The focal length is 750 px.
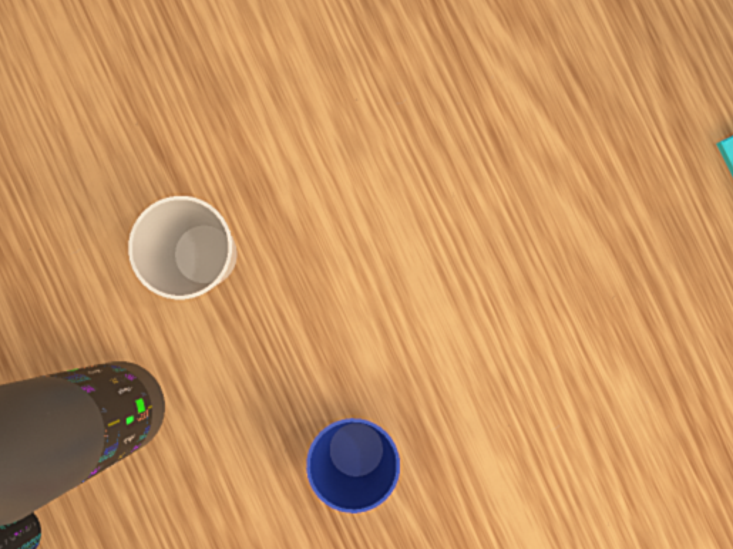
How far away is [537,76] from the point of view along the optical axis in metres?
0.722

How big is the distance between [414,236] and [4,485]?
40.6 centimetres

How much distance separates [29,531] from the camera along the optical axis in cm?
68.8

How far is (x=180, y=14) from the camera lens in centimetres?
73.2

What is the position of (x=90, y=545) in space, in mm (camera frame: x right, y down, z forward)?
(-259, 255, 713)

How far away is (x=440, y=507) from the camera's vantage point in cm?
70.8

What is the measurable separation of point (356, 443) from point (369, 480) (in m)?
0.037

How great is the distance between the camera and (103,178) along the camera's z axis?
2.387 ft

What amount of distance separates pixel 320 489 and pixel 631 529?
0.299 metres

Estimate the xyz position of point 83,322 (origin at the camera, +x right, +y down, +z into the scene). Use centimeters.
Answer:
(-26.9, 4.5, 72.2)

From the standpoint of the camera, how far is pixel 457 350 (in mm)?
713

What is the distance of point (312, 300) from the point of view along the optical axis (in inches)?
28.28

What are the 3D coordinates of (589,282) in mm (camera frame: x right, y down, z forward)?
(213, 8, 713)

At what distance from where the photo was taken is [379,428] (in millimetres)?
637

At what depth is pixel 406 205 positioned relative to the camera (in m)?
0.720
